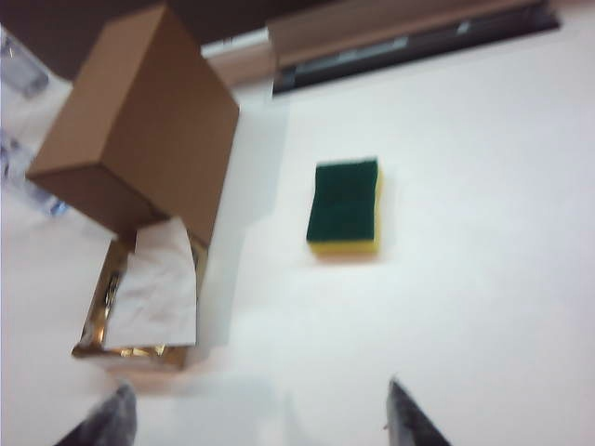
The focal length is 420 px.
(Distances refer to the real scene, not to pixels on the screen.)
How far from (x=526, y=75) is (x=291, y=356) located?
405mm

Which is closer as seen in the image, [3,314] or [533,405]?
[533,405]

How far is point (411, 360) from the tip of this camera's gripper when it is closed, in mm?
298

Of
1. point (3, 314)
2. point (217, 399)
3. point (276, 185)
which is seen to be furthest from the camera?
point (3, 314)

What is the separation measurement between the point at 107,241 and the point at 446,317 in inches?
17.27

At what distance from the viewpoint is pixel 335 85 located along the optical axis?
0.583 m

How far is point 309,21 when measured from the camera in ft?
2.026

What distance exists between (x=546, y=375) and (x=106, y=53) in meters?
0.526

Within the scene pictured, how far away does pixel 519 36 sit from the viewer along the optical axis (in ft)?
1.709

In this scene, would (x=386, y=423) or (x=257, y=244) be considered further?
(x=257, y=244)

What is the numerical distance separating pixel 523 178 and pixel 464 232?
8.2 centimetres

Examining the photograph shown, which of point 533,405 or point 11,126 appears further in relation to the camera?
point 11,126

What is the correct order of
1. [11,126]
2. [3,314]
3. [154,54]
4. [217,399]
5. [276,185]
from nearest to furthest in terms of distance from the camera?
[217,399] → [154,54] → [276,185] → [3,314] → [11,126]

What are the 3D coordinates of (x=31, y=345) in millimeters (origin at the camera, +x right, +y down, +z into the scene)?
(-332, 151, 518)

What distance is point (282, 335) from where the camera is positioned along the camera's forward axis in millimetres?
414

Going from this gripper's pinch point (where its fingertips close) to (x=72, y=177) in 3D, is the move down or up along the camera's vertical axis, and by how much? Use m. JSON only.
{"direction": "up", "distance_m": 0.078}

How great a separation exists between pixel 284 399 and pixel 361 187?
220 millimetres

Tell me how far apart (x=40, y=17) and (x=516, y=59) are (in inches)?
27.53

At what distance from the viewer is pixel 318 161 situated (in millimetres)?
519

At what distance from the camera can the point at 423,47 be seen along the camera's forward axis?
0.566 m

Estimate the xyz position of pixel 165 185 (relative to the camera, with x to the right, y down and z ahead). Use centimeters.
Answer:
(-14.2, -3.8, 43.9)

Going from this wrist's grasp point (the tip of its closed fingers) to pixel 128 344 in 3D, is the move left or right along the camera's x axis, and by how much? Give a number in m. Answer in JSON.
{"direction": "left", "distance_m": 0.155}

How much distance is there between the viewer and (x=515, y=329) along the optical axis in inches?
13.77

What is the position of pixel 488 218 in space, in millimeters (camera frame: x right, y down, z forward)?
(178, -3, 408)

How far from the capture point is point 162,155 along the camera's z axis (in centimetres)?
43.8

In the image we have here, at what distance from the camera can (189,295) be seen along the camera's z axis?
0.420 metres

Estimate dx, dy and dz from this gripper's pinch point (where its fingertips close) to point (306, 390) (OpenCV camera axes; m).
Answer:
(0.012, 0.114, 0.284)
